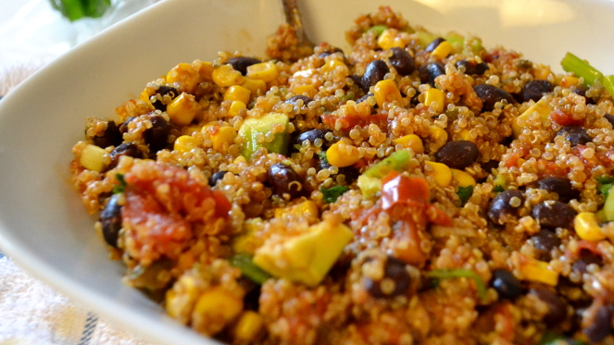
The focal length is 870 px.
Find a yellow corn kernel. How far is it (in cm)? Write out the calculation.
Location: (215, 310)
Endpoints: (193, 326), (233, 296)
Span in the image = sqrt((233 - 193)^2 + (326 - 296)^2) = 50 px
Physical span ≈ 1.1 cm
Distance = focal length * physical span / span in the image = 870 * 1.1 / 50 = 19.1 cm
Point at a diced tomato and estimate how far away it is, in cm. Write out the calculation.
Location: (354, 121)
Endpoints: (322, 121), (386, 120)
Span in the image = sqrt((386 - 322)^2 + (121 - 120)^2) = 64 px
Physical span ≈ 1.8 cm
Distance = focal length * physical span / span in the image = 870 * 1.8 / 64 = 24.5 cm
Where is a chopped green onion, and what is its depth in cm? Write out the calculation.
Location: (460, 275)
Endpoints: (427, 272), (486, 289)
Span in the image = sqrt((486 - 427)^2 + (289 - 272)^2) = 61 px
Physical span ≈ 1.4 cm
Distance = focal length * physical span / span in the image = 870 * 1.4 / 61 = 20.0 cm
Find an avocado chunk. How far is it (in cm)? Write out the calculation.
Location: (305, 253)
Endpoints: (262, 268), (351, 237)
Span in the image = sqrt((351 - 262)^2 + (268 - 237)^2) = 94 px
Physical span ≈ 2.1 cm
Distance = focal length * physical span / span in the image = 870 * 2.1 / 94 = 19.4 cm
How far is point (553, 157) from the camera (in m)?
0.234
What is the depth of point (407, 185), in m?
0.212
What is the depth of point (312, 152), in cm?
23.7
